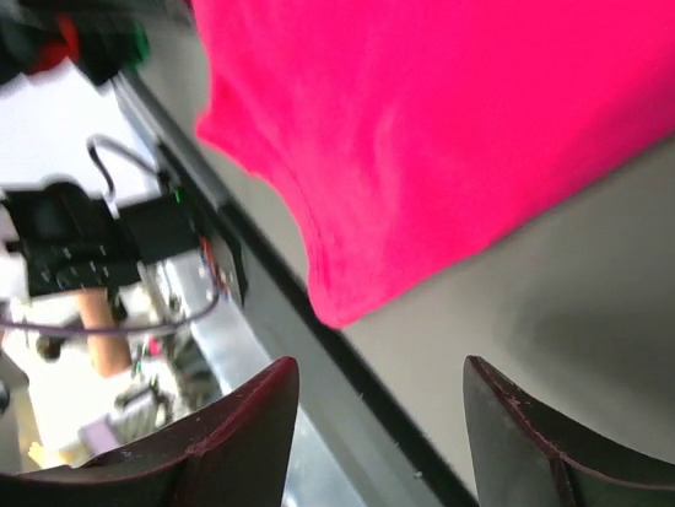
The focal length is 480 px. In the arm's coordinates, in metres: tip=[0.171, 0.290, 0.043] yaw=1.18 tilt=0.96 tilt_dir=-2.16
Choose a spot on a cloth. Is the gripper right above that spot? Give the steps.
Cloth: pixel (415, 128)
Spot straight below the gripper: (467, 318)
Error right in the picture ≈ -0.026 m
Error up in the picture ≈ 0.058 m
Picture right, in the arm's axes = (cos(yaw), sin(yaw)) = (cos(1.18), sin(1.18)) = (0.381, 0.925)
Picture up, in the arm's axes = (-sin(yaw), cos(yaw)) = (-0.925, 0.381)
Move = error right × picture right + error up × picture up = -0.026 × (0.381, 0.925) + 0.058 × (-0.925, 0.381) = (-0.064, -0.002) m
New position = tip + move = (0.171, 0.290) + (-0.064, -0.002) = (0.107, 0.288) m
Distance to move = √((-0.064)² + (-0.002)²) = 0.064 m
Lined up (within 0.02 m)? 0.064 ≥ 0.02, so no
